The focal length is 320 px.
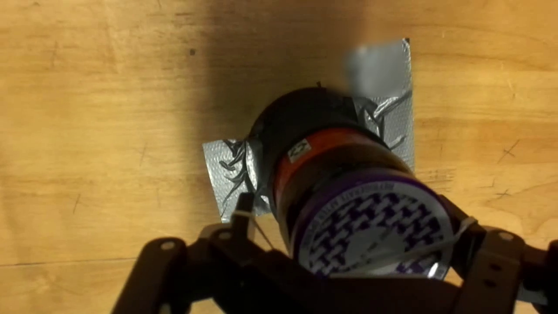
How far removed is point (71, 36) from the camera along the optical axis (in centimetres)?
21.2

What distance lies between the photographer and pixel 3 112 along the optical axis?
8.77 inches

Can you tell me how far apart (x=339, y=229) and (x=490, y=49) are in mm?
207

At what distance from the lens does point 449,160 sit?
26.7 cm

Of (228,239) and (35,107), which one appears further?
(35,107)

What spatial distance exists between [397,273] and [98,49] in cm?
22.6

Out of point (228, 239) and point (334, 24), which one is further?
point (334, 24)

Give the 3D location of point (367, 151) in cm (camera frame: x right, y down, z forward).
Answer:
(4.1, -0.4, 15.0)

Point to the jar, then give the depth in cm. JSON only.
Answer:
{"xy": [375, 227], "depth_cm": 12.9}

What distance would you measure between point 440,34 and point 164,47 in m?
0.197

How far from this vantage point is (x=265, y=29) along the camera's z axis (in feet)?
0.727

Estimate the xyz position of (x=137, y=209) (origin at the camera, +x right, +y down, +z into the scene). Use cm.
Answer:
(-11.3, 4.0, 25.4)

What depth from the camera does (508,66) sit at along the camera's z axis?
0.246 m

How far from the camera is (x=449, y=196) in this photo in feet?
0.911

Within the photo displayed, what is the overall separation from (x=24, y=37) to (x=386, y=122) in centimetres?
25.9

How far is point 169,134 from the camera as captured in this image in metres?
0.238

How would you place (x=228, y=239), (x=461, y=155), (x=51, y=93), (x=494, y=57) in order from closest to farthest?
(x=228, y=239) → (x=51, y=93) → (x=494, y=57) → (x=461, y=155)

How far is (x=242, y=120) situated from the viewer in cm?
24.0

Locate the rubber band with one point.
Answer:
(419,251)
